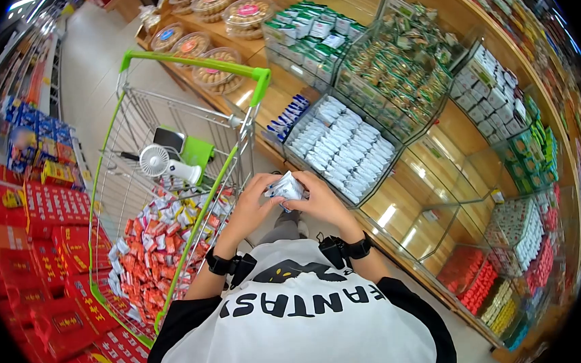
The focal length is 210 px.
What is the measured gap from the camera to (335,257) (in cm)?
37.1

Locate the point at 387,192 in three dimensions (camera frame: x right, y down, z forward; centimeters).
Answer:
(38.6, 4.5, 77.1)

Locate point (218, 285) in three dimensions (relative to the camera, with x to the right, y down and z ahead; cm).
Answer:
(-13.5, 20.0, 34.4)

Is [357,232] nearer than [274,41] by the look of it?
Yes

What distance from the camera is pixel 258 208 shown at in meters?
0.363

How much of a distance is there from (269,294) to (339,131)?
517mm

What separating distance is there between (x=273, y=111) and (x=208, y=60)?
416 millimetres

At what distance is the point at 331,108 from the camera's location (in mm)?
627

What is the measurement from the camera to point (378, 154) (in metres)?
0.605

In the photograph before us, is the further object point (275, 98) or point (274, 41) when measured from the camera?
point (275, 98)

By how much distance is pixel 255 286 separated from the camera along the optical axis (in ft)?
0.834

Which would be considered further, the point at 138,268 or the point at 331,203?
the point at 138,268

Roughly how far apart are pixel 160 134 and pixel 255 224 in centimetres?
57.0

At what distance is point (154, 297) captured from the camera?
578 mm

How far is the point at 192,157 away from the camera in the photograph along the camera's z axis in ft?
2.067

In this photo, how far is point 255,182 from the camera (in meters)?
0.373

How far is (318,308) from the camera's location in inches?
8.59

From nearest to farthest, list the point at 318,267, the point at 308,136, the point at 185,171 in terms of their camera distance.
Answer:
the point at 318,267, the point at 185,171, the point at 308,136

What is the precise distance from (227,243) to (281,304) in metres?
0.172

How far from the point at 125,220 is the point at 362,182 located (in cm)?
96.2

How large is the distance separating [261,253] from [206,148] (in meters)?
0.367

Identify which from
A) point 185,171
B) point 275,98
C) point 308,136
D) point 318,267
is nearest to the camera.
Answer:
point 318,267

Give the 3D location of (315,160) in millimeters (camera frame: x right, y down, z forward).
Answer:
(75, -63, 611)
